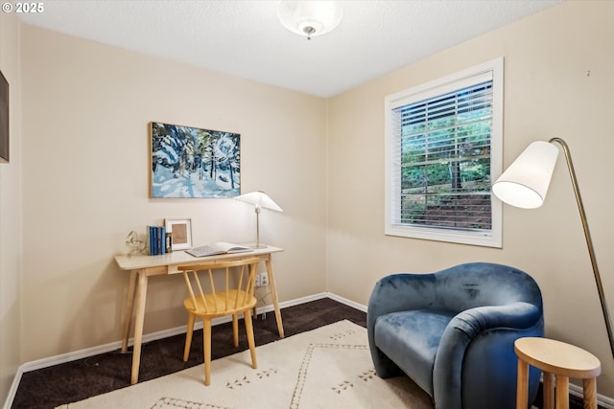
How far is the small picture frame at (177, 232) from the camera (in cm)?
273.6
